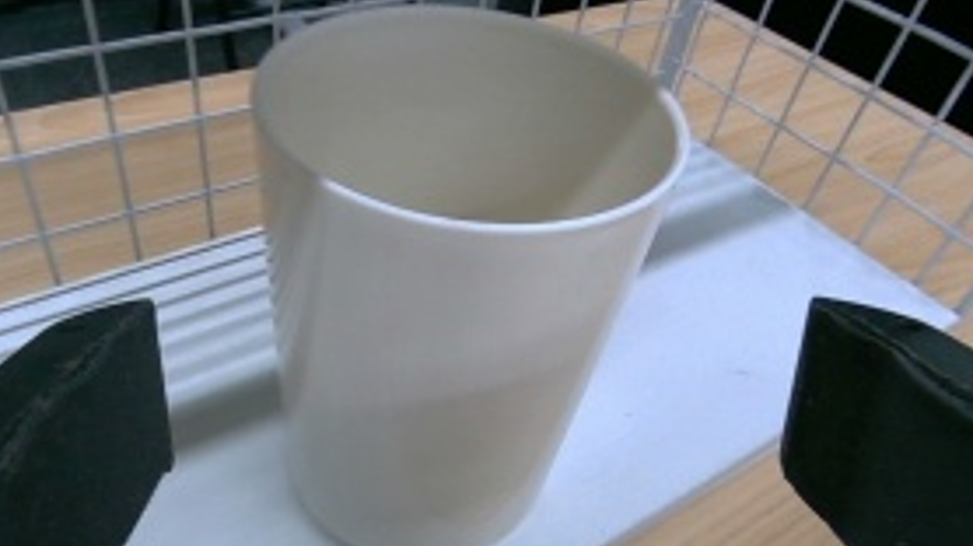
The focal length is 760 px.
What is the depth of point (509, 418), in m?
0.136
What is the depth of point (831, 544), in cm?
21.5
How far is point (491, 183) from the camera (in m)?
0.166
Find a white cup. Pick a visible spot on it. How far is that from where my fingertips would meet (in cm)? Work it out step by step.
Where the fingertips would meet: at (495, 371), depth ≈ 11.2 cm
White cup: at (456, 267), depth ≈ 10.6 cm
Ahead = object depth - fingertip depth = 10.6 - 11.2 = -0.6 cm
Right of the fingertips ≈ -0.6 cm
Down from the fingertips ≈ -1.4 cm
Straight-line distance = √(ahead² + right² + down²) = √((-0.6)² + (-0.6)² + (-1.4)²) = 1.6 cm
